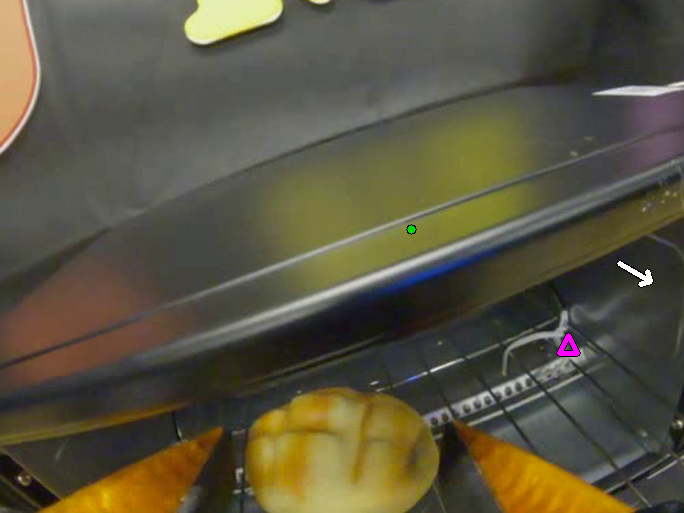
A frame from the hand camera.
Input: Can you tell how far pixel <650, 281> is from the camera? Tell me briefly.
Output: The camera is 151 millimeters from pixel <650, 281>.
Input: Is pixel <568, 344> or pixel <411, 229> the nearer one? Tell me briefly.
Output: Closer: pixel <411, 229>
